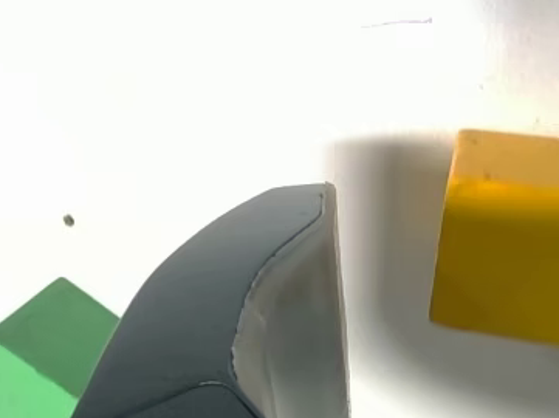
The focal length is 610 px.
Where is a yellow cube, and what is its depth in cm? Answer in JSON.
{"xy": [531, 239], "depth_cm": 13.6}
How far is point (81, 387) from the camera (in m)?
0.202
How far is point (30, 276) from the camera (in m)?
0.233
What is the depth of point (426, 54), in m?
0.162
